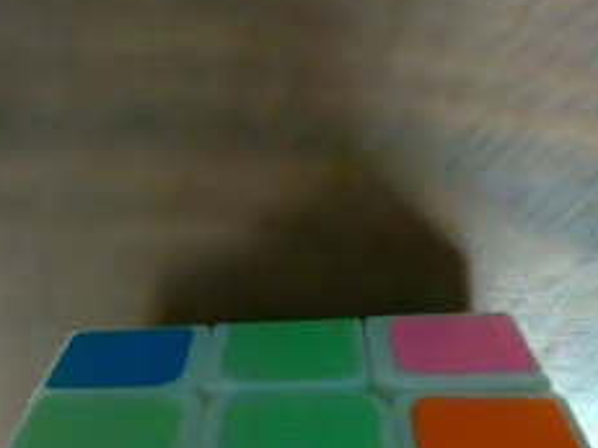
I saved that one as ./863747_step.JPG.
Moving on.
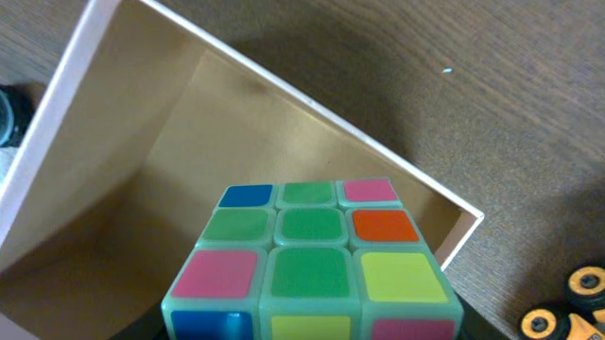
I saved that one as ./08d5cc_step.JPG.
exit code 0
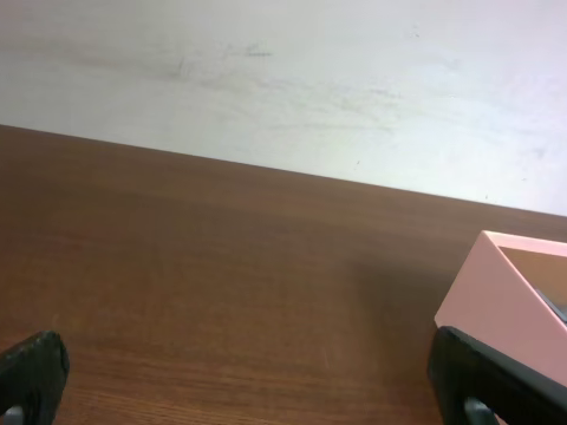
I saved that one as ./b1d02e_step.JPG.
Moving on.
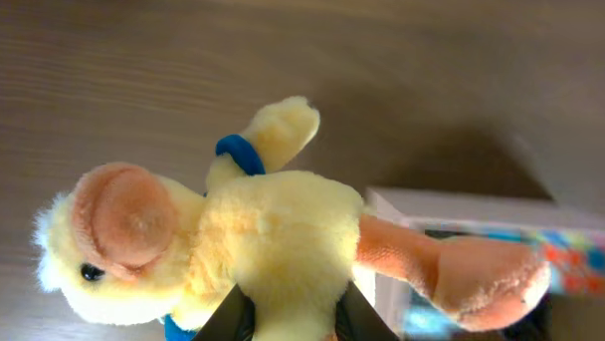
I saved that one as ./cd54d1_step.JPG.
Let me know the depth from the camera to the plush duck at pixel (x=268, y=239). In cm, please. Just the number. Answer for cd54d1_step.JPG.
8.6
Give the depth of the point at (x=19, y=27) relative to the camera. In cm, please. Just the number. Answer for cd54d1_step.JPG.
28.6
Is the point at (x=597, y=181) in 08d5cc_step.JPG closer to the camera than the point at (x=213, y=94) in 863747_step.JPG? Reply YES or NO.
NO.
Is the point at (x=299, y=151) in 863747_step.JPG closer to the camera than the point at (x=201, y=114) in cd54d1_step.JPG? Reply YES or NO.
YES.
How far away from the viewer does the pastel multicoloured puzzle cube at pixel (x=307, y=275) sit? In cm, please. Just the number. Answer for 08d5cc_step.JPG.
6.5
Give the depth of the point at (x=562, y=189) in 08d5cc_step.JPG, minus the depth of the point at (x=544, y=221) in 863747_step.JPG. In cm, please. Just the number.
9.9
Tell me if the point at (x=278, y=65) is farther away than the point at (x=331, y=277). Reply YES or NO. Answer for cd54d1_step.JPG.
YES.
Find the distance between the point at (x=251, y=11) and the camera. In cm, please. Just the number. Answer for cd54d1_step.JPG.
28.8
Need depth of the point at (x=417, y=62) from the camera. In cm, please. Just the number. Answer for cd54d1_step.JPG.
29.7
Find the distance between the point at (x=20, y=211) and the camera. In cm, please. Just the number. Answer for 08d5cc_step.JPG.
15.2
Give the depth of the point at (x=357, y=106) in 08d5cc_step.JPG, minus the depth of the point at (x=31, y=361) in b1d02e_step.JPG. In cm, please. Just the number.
14.6
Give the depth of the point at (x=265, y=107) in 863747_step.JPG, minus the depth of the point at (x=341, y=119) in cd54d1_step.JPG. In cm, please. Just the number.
-19.1
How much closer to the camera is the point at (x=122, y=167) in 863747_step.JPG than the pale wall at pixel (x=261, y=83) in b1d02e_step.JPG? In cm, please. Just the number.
45.1
